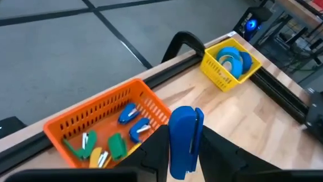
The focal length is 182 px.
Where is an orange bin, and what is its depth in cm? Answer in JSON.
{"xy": [107, 112], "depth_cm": 28.9}
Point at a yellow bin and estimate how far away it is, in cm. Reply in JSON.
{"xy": [228, 67], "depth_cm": 43.5}
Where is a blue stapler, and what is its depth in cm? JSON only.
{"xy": [183, 140], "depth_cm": 9.8}
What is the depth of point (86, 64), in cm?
140.8
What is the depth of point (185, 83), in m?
0.419
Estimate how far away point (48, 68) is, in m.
1.276
